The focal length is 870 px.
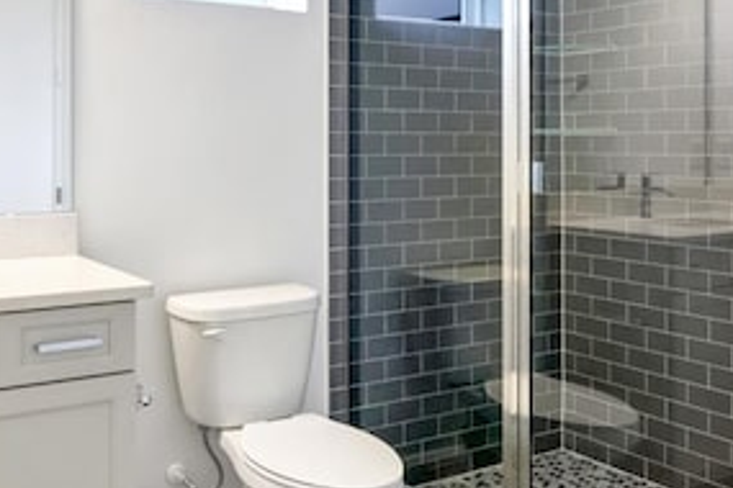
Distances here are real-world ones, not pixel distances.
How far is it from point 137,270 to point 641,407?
149cm

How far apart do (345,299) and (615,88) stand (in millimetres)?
1016

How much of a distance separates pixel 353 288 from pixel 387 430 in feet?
1.45

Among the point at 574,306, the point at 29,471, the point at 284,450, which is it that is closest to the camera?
the point at 29,471

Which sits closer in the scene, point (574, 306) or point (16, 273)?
point (16, 273)

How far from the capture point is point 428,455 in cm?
271

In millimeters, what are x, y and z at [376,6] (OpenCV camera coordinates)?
(28, -741, 2657)

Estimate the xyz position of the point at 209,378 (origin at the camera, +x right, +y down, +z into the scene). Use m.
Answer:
(-0.42, 0.35, 2.32)

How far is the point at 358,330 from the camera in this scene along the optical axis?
110 inches

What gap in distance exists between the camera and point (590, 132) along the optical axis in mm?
2389

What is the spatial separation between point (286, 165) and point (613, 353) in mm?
1085

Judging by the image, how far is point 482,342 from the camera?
2.55 meters

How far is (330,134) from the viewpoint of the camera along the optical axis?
106 inches

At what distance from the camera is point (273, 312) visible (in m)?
2.39

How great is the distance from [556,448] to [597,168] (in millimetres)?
774

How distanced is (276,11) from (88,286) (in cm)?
110

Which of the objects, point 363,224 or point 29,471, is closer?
point 29,471

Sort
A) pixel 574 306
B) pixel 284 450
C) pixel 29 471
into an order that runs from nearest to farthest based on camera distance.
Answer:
1. pixel 29 471
2. pixel 284 450
3. pixel 574 306

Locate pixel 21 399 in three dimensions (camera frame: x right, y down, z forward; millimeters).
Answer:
(-693, 310, 1719)

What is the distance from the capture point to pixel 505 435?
2463 mm

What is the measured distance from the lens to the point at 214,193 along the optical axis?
246cm

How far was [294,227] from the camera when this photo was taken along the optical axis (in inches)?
104

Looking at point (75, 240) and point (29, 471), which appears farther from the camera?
point (75, 240)
